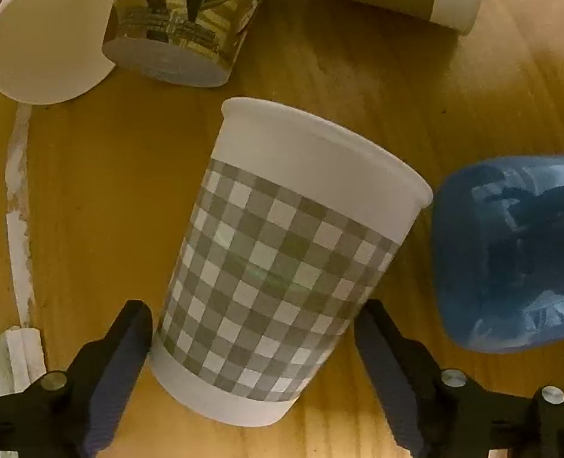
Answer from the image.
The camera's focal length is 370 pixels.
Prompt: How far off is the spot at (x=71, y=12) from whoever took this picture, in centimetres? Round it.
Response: I'd estimate 12 centimetres.

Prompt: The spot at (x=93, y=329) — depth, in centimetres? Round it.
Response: Roughly 15 centimetres.

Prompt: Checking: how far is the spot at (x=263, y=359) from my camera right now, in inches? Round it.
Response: That's 4 inches.

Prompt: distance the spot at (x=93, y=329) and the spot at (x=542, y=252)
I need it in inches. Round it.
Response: Around 7 inches, point to point.

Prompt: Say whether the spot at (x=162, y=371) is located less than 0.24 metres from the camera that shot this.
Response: Yes

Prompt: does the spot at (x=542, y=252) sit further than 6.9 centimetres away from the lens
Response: Yes

